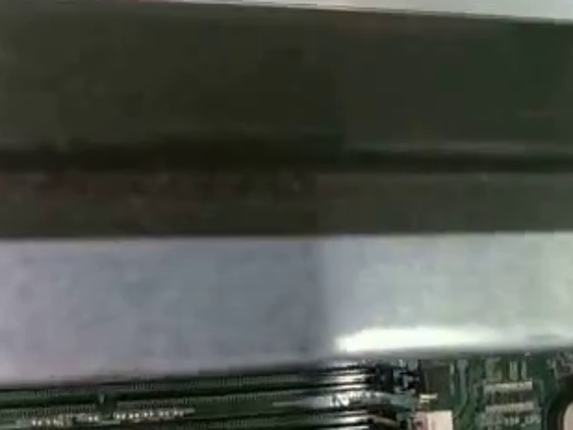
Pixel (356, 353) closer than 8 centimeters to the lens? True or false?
False

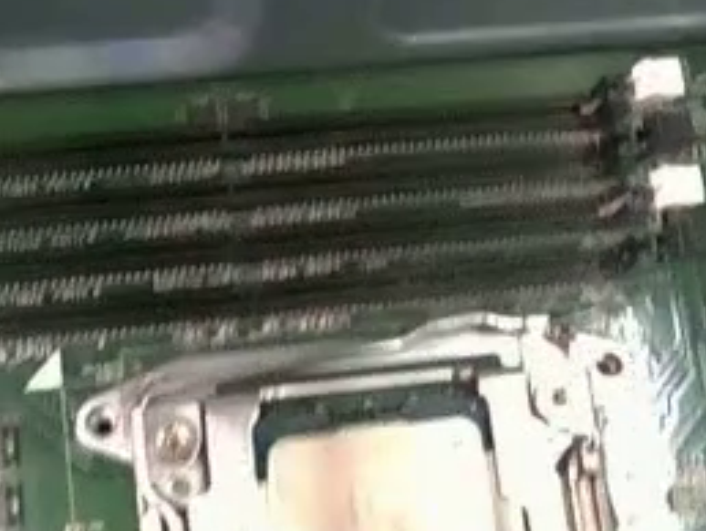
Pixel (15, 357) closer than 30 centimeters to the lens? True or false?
True

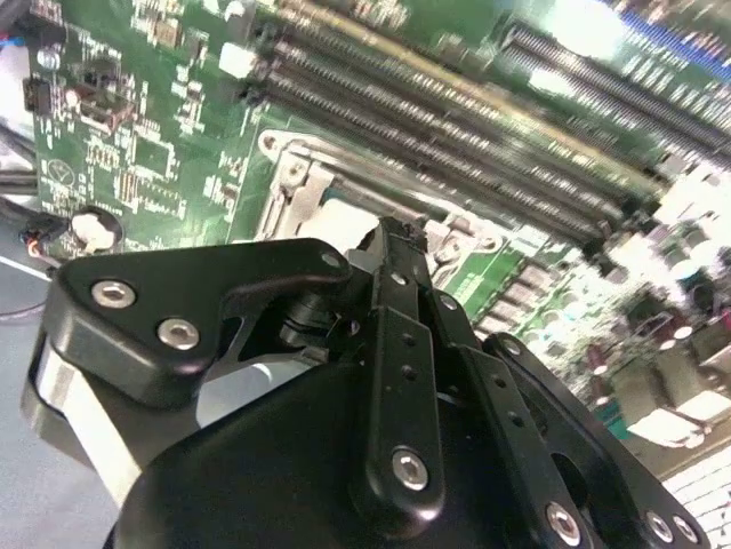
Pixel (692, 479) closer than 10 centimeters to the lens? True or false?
False

